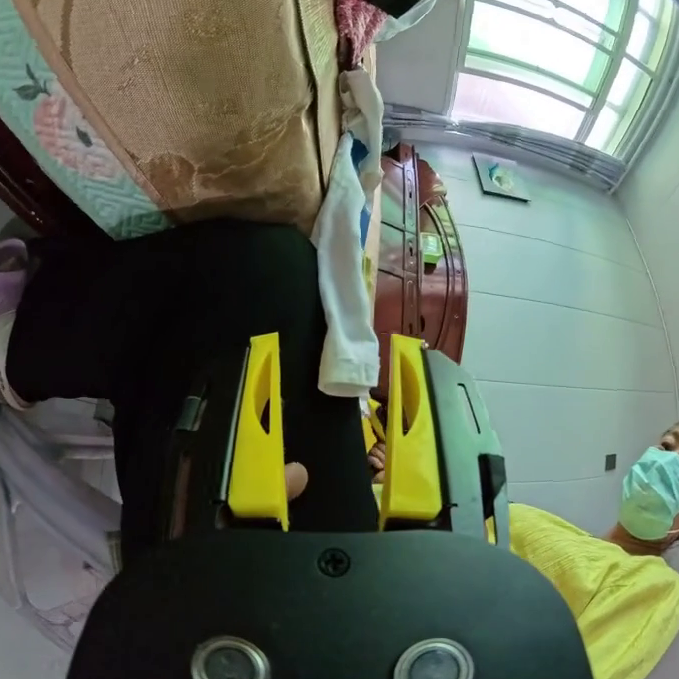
Could you figure out which of the spot at (475, 139) and the spot at (244, 175) is farther away?
Answer: The spot at (475, 139)
Q: distance between the spot at (475, 139) and the spot at (177, 110)?
Answer: About 10 ft
Checking: how far is the spot at (520, 260) from my camera right now?
Answer: About 6 ft
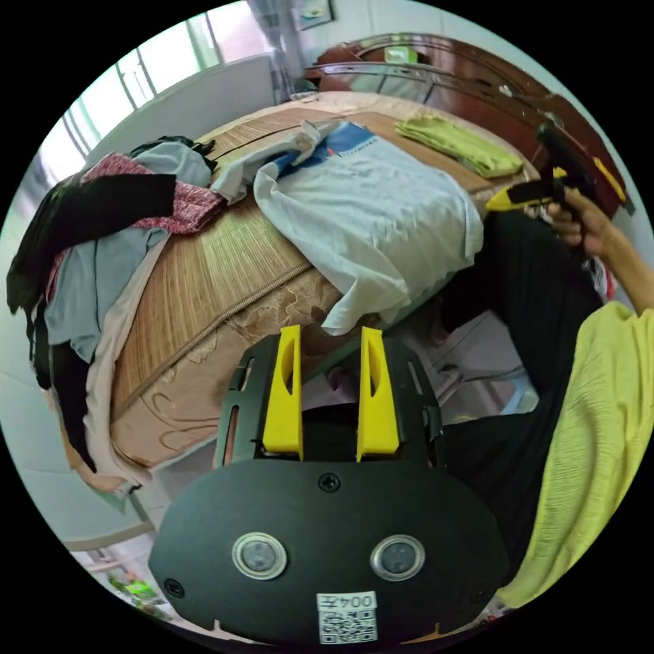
Could you figure out which of the spot at (172, 400) and the spot at (243, 197) is farther away?
Answer: The spot at (243, 197)
Q: distance between the spot at (172, 400) and the spot at (239, 262)?
Answer: About 1 ft
Checking: how far is the spot at (169, 321) from my camera right now?
Answer: About 1 ft
